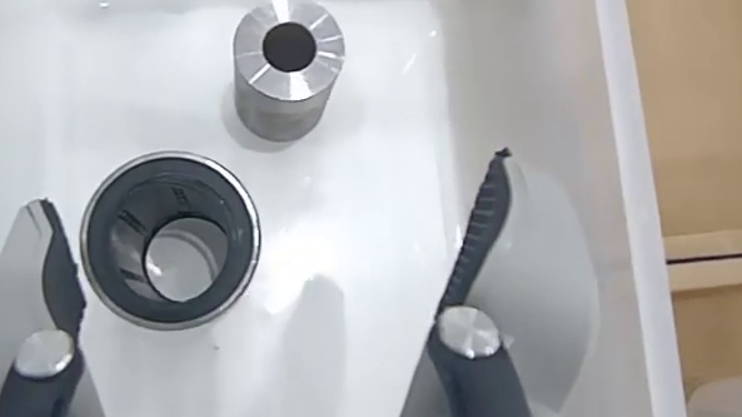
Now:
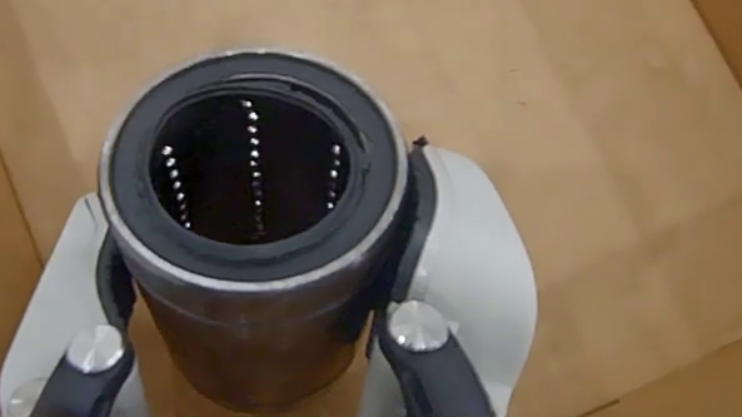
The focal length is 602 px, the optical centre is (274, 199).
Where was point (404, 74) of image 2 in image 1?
[716, 9]
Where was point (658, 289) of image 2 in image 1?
out of view
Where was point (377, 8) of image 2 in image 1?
out of view
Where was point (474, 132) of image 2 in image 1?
out of view
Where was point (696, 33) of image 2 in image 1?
out of view
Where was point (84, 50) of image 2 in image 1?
out of view
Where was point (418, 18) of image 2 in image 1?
out of view
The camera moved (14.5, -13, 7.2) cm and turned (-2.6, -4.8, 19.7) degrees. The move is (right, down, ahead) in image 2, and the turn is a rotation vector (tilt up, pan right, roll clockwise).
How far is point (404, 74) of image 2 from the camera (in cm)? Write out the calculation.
In image 1: (716, 9)
Lens distortion: too large to triangulate
Depth: about 16.8 cm
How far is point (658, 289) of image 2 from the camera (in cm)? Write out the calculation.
In image 1: out of view, so can't triangulate
Depth: about 15.6 cm
